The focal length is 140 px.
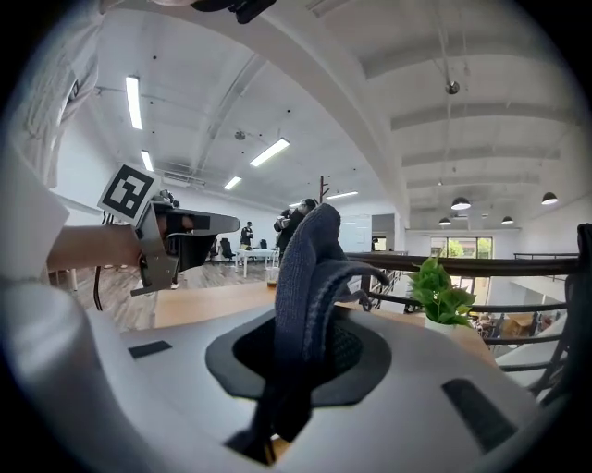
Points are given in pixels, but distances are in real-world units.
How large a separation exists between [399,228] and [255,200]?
5.83 meters

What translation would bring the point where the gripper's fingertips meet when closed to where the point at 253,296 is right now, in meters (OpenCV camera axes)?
(-0.227, 0.270, 0.571)

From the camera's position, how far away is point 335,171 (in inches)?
175.75

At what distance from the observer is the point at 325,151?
3.55m

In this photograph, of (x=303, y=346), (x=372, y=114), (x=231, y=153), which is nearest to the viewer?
(x=303, y=346)

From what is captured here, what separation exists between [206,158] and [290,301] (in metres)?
4.94

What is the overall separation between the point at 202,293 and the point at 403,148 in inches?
177.42

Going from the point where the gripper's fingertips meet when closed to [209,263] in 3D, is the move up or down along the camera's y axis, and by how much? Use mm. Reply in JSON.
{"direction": "down", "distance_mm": 1076}

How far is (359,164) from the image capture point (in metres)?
3.93

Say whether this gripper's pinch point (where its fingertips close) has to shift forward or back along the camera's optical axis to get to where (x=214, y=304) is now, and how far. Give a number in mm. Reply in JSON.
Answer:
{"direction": "forward", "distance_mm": 403}

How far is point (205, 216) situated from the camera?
0.17m

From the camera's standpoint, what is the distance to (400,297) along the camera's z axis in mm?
636

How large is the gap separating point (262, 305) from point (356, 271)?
610 mm

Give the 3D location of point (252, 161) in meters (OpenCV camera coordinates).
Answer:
(-1.052, -1.650, 2.863)

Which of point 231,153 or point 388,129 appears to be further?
point 231,153

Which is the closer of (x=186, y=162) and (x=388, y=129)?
(x=388, y=129)

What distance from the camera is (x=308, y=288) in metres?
0.08

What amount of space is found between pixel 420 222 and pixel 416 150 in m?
3.24

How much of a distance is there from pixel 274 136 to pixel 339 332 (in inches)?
154.07

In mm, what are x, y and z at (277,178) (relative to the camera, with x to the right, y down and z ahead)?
(-803, -2146, 5158)

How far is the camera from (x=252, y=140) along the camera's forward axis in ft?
10.32

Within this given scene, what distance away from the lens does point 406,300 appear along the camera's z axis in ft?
2.00

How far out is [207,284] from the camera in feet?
9.01

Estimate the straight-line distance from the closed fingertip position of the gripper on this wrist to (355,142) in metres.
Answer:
1.68

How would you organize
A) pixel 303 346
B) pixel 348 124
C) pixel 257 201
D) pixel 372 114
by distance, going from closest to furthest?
pixel 303 346, pixel 348 124, pixel 372 114, pixel 257 201

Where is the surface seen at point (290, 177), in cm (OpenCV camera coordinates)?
(-29.7, -213.1, 505.6)

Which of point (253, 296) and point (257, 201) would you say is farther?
point (257, 201)
